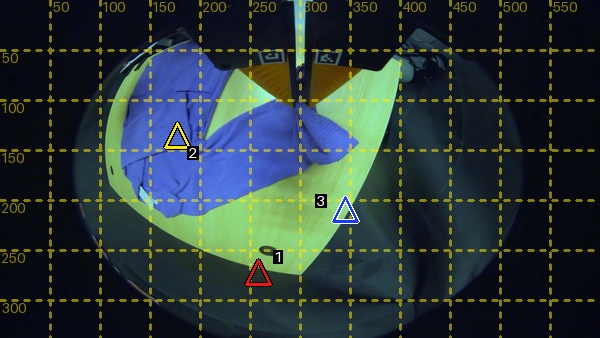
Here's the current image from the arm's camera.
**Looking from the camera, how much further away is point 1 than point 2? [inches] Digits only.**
3.4

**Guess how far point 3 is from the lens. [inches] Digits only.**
12.8

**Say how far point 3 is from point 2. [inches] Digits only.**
17.8

